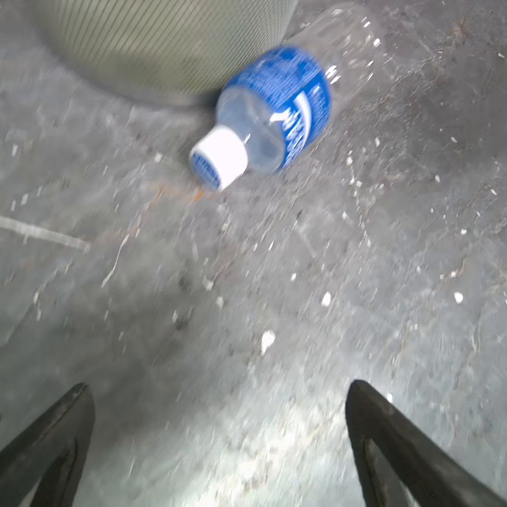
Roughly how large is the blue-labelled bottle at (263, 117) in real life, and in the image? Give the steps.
Actual size ≈ 16.0 cm
Edge pixels: (199, 176), (371, 21)
Size in the image = √((371 − 199)² + (176 − 21)²) = 232 px
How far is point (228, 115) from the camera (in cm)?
16.8
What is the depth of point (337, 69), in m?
0.18
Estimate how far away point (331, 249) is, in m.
0.21
